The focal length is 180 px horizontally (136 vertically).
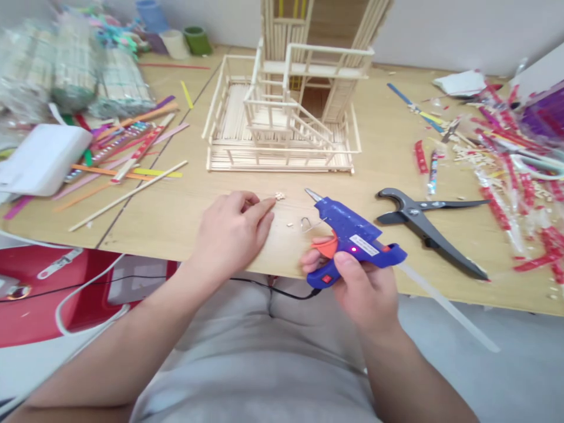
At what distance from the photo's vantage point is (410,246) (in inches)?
10.22

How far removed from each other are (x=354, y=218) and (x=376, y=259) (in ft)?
0.172

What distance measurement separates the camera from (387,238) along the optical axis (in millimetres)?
261

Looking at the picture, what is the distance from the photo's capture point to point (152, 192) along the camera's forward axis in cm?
27.6

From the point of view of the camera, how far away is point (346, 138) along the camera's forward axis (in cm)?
32.1

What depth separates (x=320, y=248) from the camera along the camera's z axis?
0.202 meters

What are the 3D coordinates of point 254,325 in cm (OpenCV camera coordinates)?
(-4.8, 26.8, 32.9)

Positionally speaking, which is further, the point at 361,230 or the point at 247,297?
the point at 247,297

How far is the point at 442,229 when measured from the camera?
268mm

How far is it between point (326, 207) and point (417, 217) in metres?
0.168

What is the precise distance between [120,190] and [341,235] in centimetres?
31.7

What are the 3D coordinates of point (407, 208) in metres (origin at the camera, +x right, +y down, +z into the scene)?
(0.181, -0.006, 0.262)

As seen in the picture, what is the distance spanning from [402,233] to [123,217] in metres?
0.397

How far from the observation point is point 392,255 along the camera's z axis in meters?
0.161

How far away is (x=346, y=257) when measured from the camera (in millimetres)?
170

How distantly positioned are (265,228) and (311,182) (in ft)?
0.407

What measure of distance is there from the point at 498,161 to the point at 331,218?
393mm

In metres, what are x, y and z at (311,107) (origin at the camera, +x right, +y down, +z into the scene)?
(0.058, -0.266, 0.353)

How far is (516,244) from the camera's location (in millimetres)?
263

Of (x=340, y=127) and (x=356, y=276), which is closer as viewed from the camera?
(x=356, y=276)
